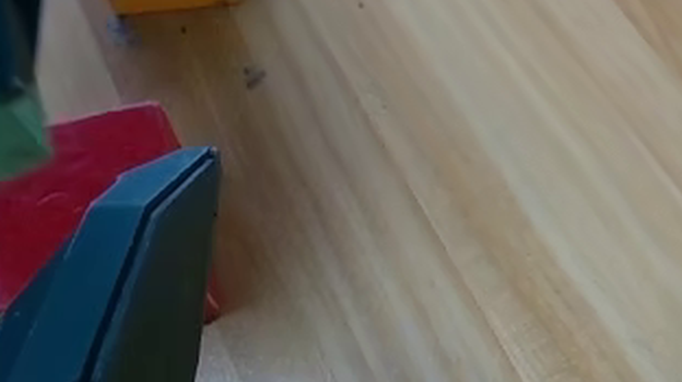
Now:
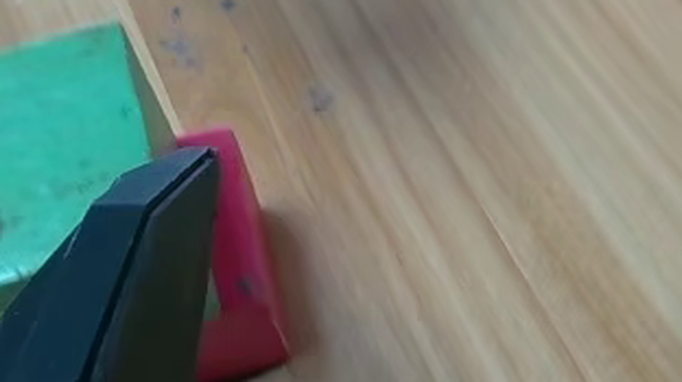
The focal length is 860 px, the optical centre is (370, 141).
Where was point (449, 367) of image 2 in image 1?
[366, 322]
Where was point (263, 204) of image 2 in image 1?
hidden
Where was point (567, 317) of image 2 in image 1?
[477, 275]
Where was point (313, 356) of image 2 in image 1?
[241, 314]
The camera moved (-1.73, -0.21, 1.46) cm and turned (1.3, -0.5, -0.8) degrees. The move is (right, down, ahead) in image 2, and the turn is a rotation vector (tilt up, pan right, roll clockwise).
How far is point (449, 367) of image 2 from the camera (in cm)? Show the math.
Same point in image 1: (366, 322)
Lens distortion: small
Corrected for the turn = (366, 322) rotated by (-1.3, 0.5, 0.8) degrees = (371, 342)
Shift in x = 371 − 449 = -78 px
Pixels from centre = 371 − 370 = 1 px
Depth = (focal length × move right − pixels from centre × move ahead) ÷ shift = (860 × (-1.73) − 1 × 1.46) ÷ (-78) = (-1487.8 − 1.46) ÷ (-78) = -1489.26 ÷ (-78) = 19.1 cm
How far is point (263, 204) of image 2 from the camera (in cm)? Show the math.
Same point in image 1: hidden, so can't triangulate
Estimated depth ≈ 21.5 cm
